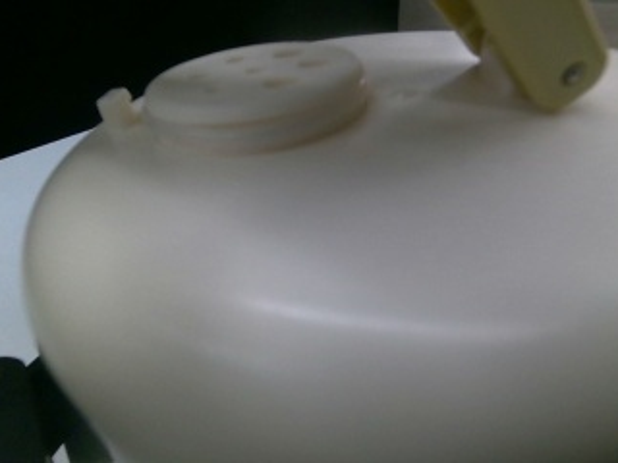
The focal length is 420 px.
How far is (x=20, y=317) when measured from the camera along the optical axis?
0.660ft

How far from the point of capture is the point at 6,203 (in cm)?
29.4

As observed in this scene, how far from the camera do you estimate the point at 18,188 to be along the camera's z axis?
31.2 cm

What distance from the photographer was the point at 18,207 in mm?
288

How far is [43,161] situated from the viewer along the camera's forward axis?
0.348 metres

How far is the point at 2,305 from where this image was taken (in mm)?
210

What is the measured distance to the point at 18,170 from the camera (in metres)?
0.337
